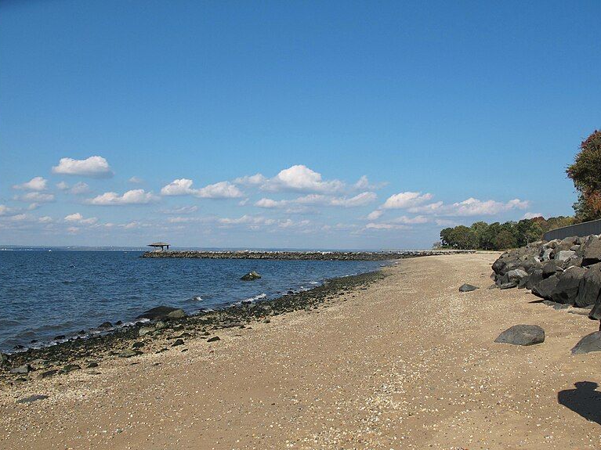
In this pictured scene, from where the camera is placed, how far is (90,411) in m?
9.86

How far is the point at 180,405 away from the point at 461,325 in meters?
9.93

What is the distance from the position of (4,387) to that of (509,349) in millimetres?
13363

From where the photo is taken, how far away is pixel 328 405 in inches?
357

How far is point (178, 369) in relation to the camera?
42.3ft

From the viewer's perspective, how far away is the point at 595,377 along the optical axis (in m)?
8.62

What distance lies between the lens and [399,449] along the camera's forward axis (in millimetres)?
7012

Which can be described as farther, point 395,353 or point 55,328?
point 55,328

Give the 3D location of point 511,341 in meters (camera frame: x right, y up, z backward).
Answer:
(5.42, -3.01, -11.84)

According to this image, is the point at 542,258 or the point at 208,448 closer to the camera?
the point at 208,448

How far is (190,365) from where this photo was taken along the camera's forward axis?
13255mm

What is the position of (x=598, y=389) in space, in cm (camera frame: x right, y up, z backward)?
(528, -292, -816)

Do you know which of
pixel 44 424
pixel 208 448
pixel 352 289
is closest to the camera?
pixel 208 448

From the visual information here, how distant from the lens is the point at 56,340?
19.9m

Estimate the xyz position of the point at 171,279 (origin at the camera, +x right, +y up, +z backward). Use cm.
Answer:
(-1540, -655, -5497)

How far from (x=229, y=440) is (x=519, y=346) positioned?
768cm

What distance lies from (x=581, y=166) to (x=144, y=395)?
42.4 meters

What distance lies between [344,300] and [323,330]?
11733mm

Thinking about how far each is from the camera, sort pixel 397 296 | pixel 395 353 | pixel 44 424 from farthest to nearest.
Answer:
pixel 397 296 → pixel 395 353 → pixel 44 424

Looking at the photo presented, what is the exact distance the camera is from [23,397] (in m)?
11.4

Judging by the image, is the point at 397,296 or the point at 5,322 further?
the point at 397,296

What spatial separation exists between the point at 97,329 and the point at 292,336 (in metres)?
11.1

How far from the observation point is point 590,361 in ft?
31.0
